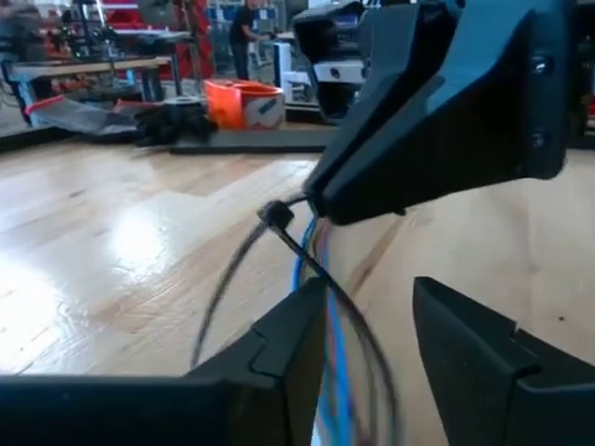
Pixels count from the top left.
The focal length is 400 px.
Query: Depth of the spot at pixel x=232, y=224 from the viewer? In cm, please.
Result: 31.5
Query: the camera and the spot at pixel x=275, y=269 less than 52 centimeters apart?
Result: yes
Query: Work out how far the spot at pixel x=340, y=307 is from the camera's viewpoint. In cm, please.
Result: 21.3
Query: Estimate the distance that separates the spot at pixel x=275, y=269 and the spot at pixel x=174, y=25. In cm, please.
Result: 376.4
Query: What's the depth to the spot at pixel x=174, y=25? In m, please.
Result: 3.461
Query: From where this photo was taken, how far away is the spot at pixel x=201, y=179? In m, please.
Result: 0.418
